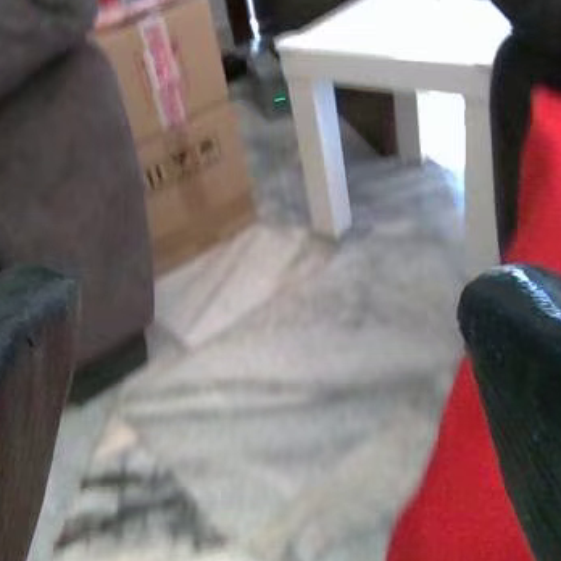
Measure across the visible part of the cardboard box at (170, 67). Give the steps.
True size: about 17.2 cm
Edge pixels: (150, 15), (191, 120)
Size in the image = sqrt((191 - 150)^2 + (120 - 15)^2) = 113 px
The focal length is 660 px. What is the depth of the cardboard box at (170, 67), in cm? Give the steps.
Depth = focal length * true size / size in the image = 660 * 17.2 / 113 = 100.5 cm
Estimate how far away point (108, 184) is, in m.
0.806
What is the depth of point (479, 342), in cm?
9.6
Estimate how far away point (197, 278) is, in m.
1.105
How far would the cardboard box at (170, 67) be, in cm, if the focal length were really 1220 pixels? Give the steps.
Depth = focal length * true size / size in the image = 1220 * 17.2 / 113 = 185.7 cm
